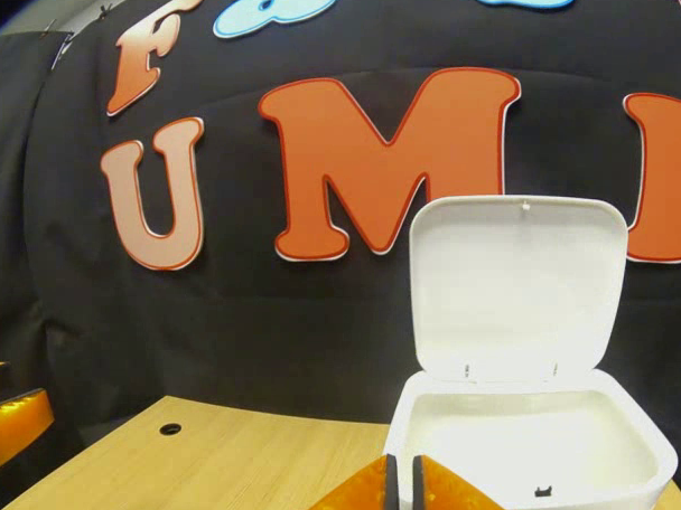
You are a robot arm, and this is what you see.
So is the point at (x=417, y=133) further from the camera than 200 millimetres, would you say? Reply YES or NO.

YES

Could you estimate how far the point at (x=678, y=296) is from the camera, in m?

0.384 metres

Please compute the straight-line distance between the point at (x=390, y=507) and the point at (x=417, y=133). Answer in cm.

47.1 centimetres

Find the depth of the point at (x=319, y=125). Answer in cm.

48.4 centimetres

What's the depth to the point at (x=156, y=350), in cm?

74.4 centimetres

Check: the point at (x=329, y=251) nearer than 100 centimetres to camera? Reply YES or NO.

YES

